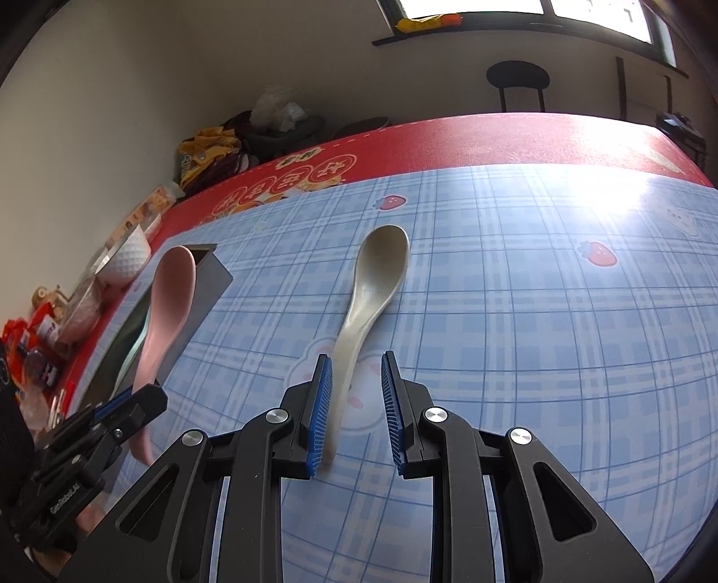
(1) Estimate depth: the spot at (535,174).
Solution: 20.1cm
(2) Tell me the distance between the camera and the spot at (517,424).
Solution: 9.8cm
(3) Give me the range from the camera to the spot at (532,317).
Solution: 12.6cm
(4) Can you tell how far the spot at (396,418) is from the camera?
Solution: 7.9cm
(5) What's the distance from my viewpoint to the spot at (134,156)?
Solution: 66.9cm
